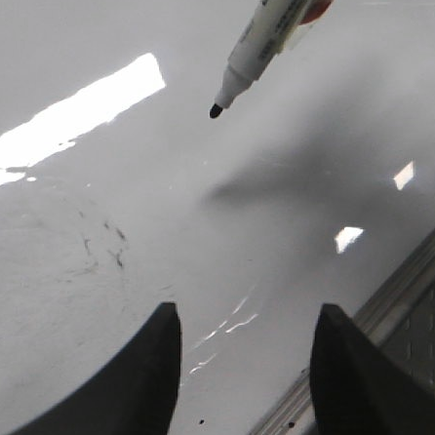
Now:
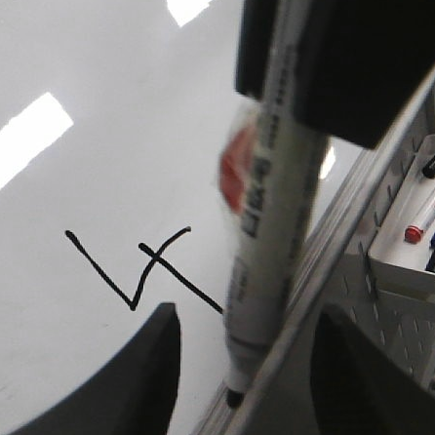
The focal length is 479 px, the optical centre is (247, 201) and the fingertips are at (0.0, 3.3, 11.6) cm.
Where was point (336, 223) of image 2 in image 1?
out of view
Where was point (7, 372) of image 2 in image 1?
[171, 275]
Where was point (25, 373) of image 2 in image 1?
[184, 279]
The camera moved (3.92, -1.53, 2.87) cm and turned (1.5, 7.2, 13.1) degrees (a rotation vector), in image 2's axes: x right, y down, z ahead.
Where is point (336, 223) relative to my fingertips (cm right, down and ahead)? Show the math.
Match in image 1: out of view, so can't triangulate
Depth by eye ≈ 27.3 cm
Right of the camera = (x − centre x) × depth ÷ focal length = (336 − 247) × 27.3 ÷ 479 = 5.1 cm
Down from the camera = (y − centre y) × depth ÷ focal length = (223 − 201) × 27.3 ÷ 479 = 1.3 cm
From the fingertips = (right, down, depth) − fingertips = (5.1, 1.3, 27.3) − (0.0, 3.3, 11.6) = (5.1, -2.0, 15.7) cm
Between the fingers? no
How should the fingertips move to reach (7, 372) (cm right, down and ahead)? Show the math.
Match in image 1: (171, 275)
Lens distortion: small
Corrected for the turn = (171, 275) rotated by (-1.5, -7.2, -13.1) degrees = (129, 313)
Parallax in x = 129 − 7 = 122 px
Pixels from centre = 129 − 247 = -118 px
Depth = (focal length × move right − pixels from centre × move ahead) ÷ parallax = (479 × 3.92 − (-118) × 2.87) ÷ 122 = (1877.68 − (-338.66)) ÷ 122 = 2216.34 ÷ 122 = 18.2 cm
Right of the camera ≈ -9.0 cm
Down from the camera ≈ 6.4 cm
From the fingertips = (right, down, depth) − fingertips = (-9.0, 6.4, 18.2) − (0.0, 3.3, 11.6) = (-9.0, 3.1, 6.6) cm
Between the fingers? no
